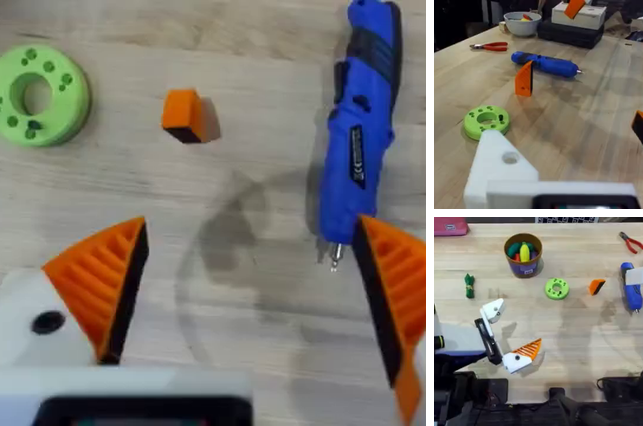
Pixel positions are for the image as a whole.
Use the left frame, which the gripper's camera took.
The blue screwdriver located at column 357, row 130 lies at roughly 34 centimetres from the camera.
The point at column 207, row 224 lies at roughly 40 centimetres from the camera.
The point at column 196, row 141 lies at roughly 37 centimetres from the camera.
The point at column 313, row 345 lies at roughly 39 centimetres from the camera.
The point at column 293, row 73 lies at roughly 38 centimetres from the camera.
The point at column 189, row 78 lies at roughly 39 centimetres from the camera.
